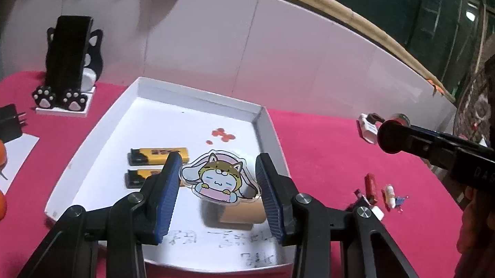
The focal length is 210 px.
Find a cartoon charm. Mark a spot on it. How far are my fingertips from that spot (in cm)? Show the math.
Where the fingertips would meet: at (217, 163), depth ≈ 13.1 cm
Cartoon charm: at (217, 177), depth ≈ 10.5 cm
Forward = object depth − fingertip depth = 10.5 − 13.1 = -2.6 cm
Right of the fingertips ≈ 0.0 cm
Down from the fingertips ≈ 0.1 cm
Distance = √(forward² + right² + down²) = √((-2.6)² + 0.0² + 0.1²) = 2.6 cm
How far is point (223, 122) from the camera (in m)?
0.391
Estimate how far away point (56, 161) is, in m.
0.207
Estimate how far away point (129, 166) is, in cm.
24.5
